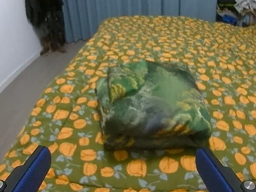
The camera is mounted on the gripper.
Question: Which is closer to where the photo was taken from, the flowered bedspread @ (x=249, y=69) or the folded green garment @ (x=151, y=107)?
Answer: The folded green garment.

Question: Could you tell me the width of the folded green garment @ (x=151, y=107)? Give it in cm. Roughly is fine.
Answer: Around 27 cm.

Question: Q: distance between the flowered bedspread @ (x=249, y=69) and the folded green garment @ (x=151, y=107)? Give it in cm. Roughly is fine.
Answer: Around 74 cm.

